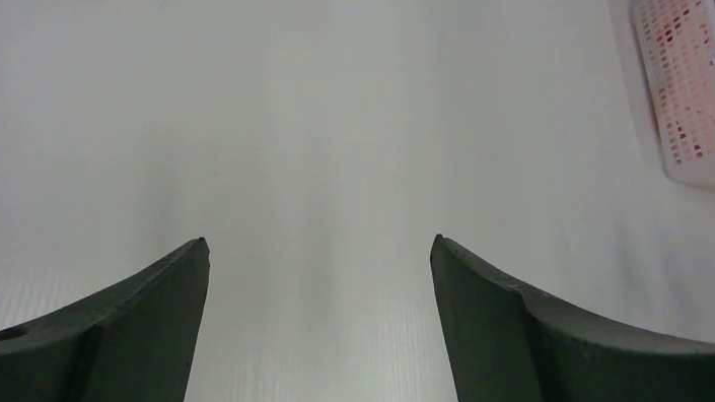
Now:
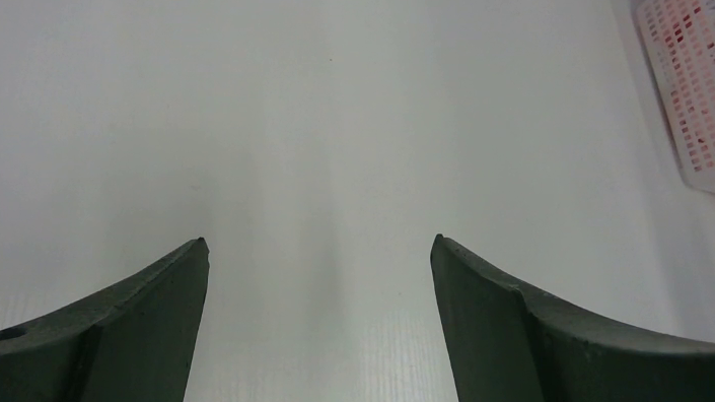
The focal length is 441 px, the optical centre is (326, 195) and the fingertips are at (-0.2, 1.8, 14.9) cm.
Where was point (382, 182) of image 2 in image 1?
[383, 179]
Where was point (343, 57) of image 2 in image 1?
[346, 61]
